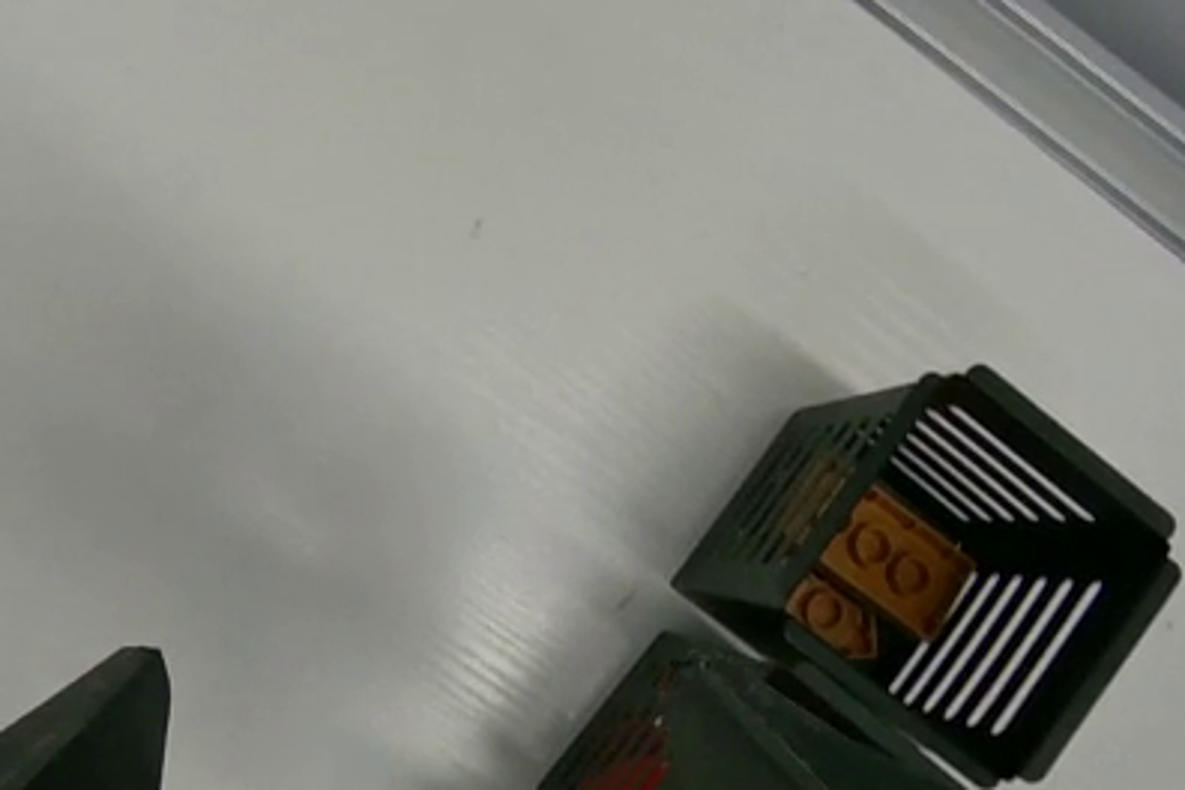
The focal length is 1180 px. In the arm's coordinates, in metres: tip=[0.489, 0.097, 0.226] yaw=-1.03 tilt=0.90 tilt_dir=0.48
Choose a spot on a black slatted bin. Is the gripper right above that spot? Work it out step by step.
Black slatted bin: at (929, 549)
Where the gripper would land: (369, 599)
Error right in the picture ≈ 0.181 m
Error up in the picture ≈ 0.015 m
Picture right, in the arm's axes = (cos(yaw), sin(yaw)) = (cos(-1.03), sin(-1.03)) = (0.515, -0.857)
Picture up, in the arm's axes = (-sin(yaw), cos(yaw)) = (0.857, 0.515)
Move = error right × picture right + error up × picture up = 0.181 × (0.515, -0.857) + 0.015 × (0.857, 0.515) = (0.106, -0.147) m
New position = tip + move = (0.489, 0.097) + (0.106, -0.147) = (0.595, -0.050) m
Distance to move = √(0.106² + (-0.147)²) = 0.181 m
Lined up (within 0.02 m)? 0.181 ≥ 0.02, so no
